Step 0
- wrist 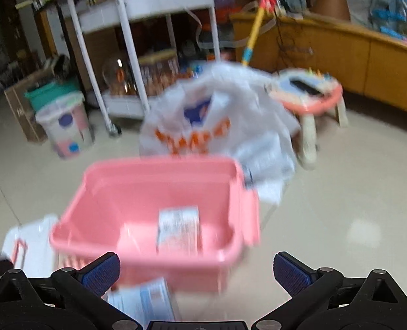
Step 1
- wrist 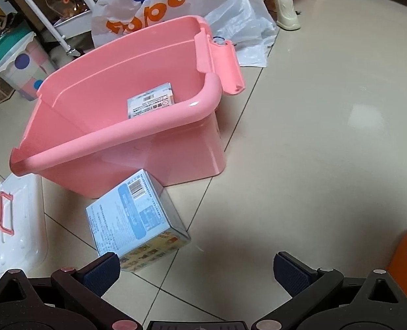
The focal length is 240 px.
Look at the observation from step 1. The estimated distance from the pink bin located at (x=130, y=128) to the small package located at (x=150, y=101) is 15 centimetres.
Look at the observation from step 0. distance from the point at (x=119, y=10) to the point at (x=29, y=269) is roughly 69 centimetres
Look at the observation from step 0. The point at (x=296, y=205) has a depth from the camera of 52 centimetres.
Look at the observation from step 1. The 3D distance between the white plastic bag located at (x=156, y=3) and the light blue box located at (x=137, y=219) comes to 32 centimetres.
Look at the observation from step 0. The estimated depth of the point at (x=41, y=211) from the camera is 66 centimetres.
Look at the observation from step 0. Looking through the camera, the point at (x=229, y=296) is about 38 centimetres away.
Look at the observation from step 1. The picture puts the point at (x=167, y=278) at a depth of 29 centimetres.
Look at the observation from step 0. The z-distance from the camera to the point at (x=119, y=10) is 50 centimetres.
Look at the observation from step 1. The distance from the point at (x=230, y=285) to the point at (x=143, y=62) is 33 centimetres.
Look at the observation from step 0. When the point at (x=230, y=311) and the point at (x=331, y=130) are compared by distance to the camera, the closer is the point at (x=230, y=311).
